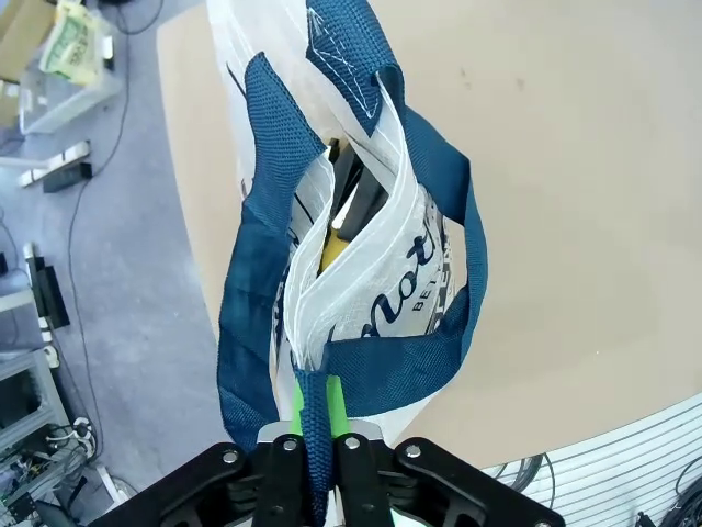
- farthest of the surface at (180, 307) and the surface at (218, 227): the surface at (180, 307)
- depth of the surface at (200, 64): 366 millimetres
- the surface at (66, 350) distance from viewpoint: 1550 millimetres
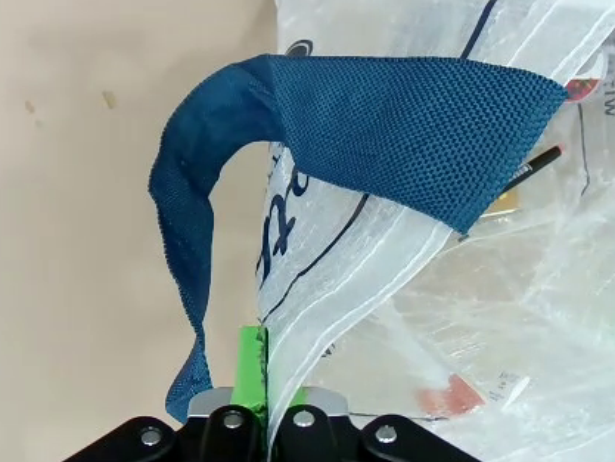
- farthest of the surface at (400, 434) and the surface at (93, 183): the surface at (93, 183)
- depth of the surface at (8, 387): 393 millimetres
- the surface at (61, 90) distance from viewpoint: 337 millimetres
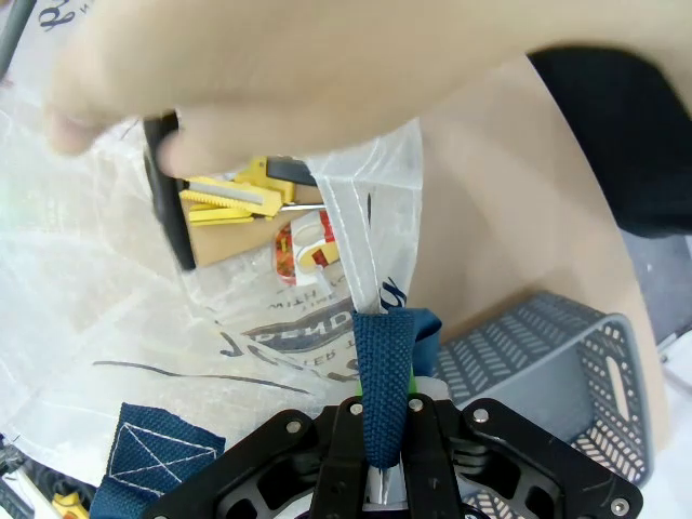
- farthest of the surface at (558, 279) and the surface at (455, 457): the surface at (558, 279)
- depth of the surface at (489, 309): 359 millimetres
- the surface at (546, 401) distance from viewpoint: 363 millimetres
